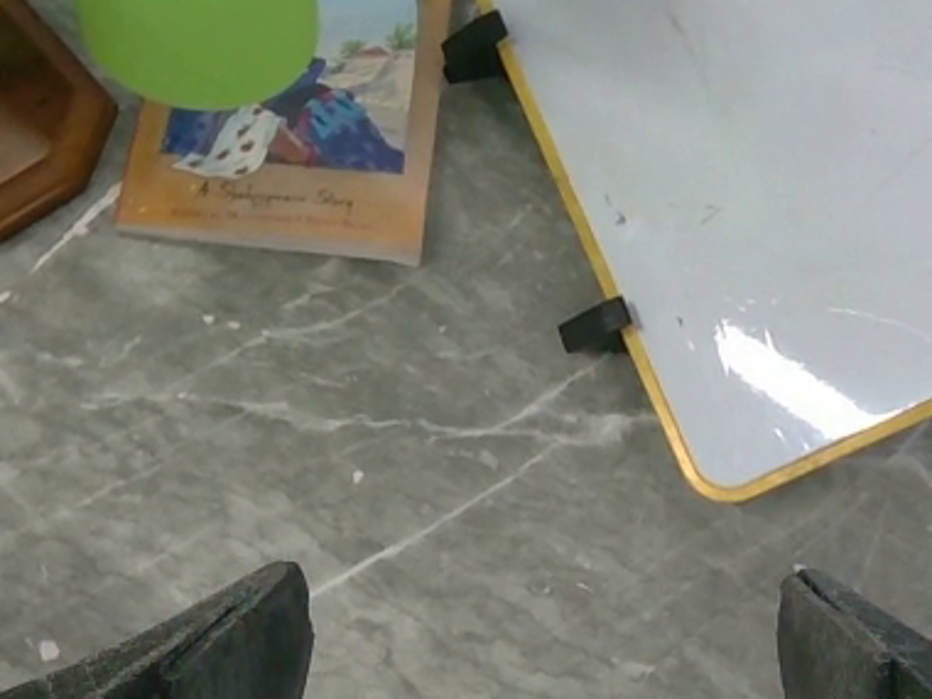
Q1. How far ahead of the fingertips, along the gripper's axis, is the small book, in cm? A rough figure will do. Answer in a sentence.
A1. The fingertips would draw level with the small book after a forward move of 29cm.

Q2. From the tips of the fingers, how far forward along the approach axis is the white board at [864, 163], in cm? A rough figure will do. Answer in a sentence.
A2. Ignoring sideways offset, the white board is ahead of the fingertips along the gripper's axis by 25cm.

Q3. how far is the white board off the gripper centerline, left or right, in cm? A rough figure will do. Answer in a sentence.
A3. The horizontal offset in the image from the tool tip to the white board is 11cm to the right.

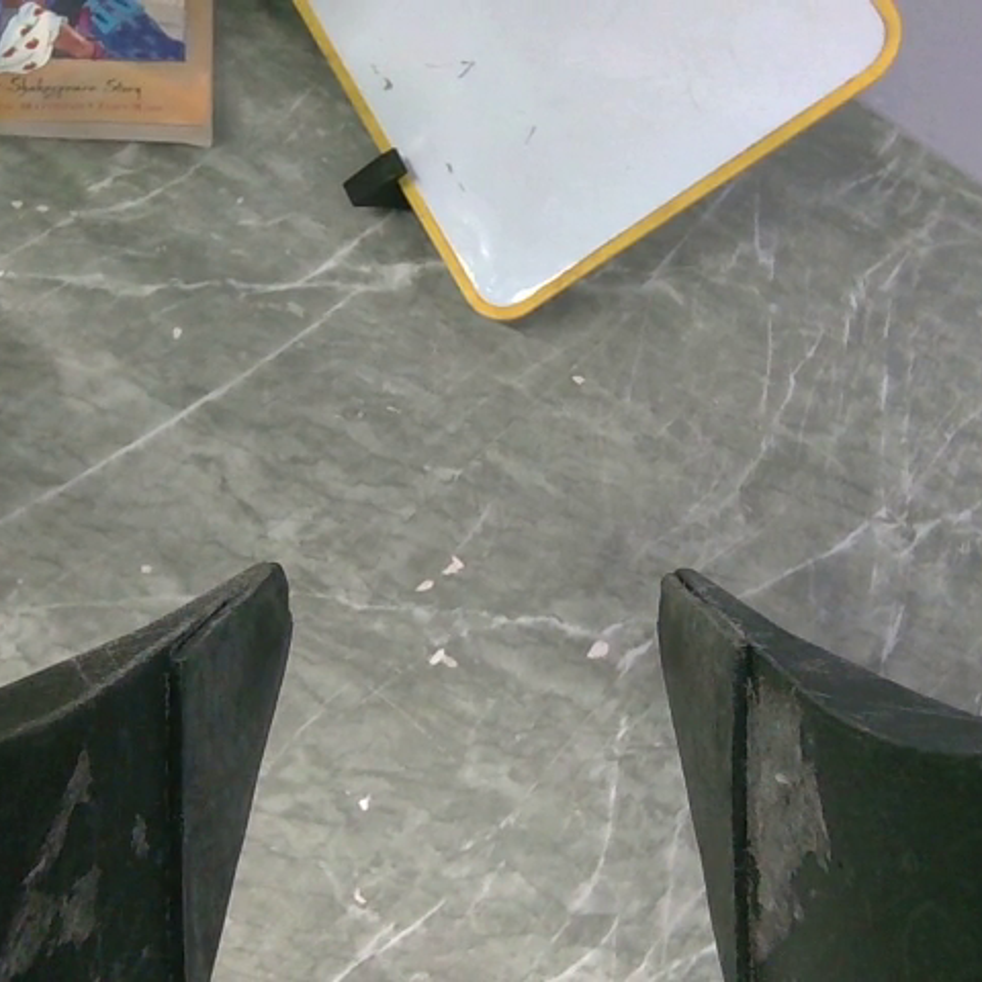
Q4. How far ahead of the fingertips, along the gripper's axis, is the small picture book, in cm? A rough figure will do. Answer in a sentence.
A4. The fingertips would draw level with the small picture book after a forward move of 31cm.

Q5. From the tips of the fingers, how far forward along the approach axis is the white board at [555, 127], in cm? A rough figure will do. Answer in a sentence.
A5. Ignoring sideways offset, the white board at [555, 127] is ahead of the fingertips along the gripper's axis by 27cm.

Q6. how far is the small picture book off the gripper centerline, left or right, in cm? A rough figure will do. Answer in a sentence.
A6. The horizontal offset in the image from the tool tip to the small picture book is 20cm to the left.

